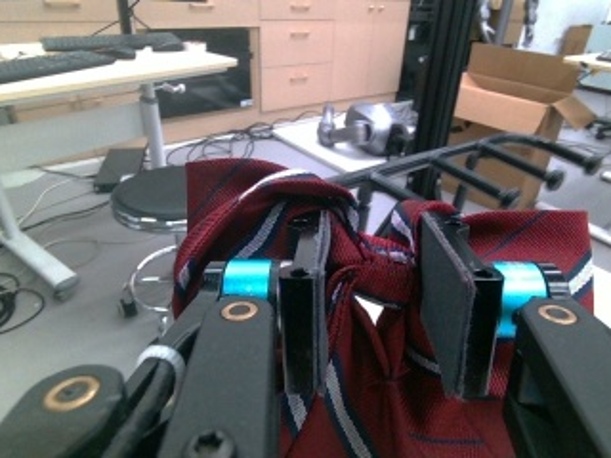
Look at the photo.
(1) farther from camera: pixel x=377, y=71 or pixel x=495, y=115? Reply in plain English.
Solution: The more distant is pixel x=377, y=71.
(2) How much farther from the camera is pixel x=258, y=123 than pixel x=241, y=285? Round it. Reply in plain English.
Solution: Pixel x=258, y=123 sits 2.7 meters further back.
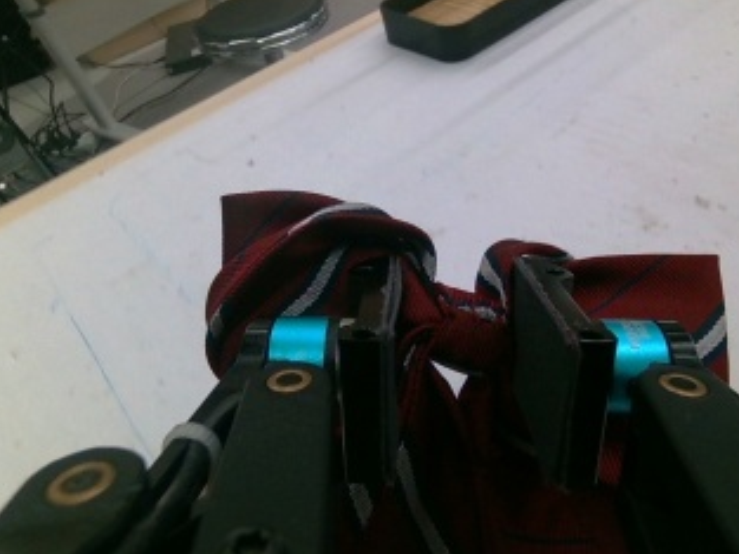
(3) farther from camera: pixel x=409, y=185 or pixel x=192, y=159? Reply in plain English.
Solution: The more distant is pixel x=192, y=159.
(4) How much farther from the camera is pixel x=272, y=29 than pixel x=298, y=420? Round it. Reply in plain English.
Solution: Pixel x=272, y=29 sits 1.1 meters further back.
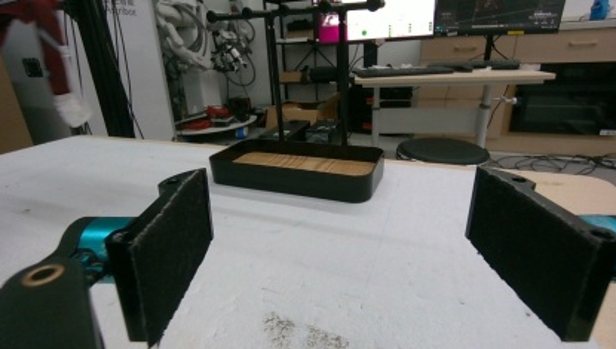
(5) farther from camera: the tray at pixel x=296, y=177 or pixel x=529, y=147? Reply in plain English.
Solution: The more distant is pixel x=529, y=147.
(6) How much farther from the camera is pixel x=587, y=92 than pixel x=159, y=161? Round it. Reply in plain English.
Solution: Pixel x=587, y=92 sits 1.6 meters further back.
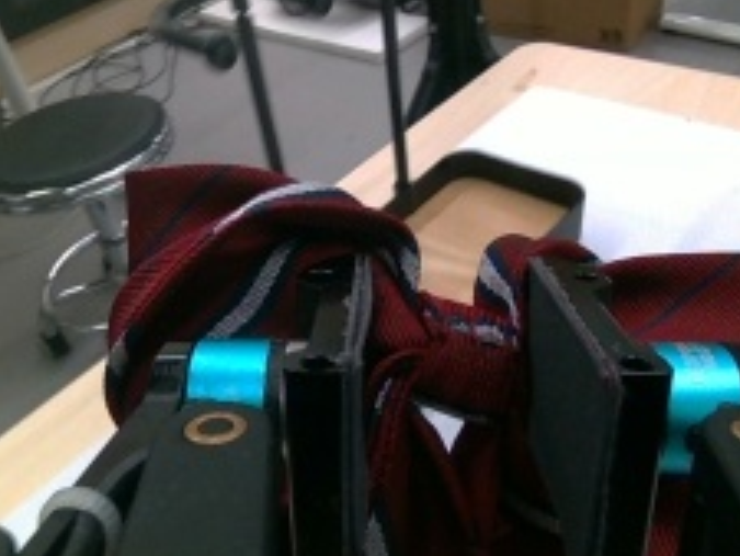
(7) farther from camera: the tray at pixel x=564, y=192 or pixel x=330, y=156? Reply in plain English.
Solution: The more distant is pixel x=330, y=156.
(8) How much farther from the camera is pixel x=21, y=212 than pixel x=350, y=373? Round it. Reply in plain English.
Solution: Pixel x=21, y=212 sits 1.0 meters further back.
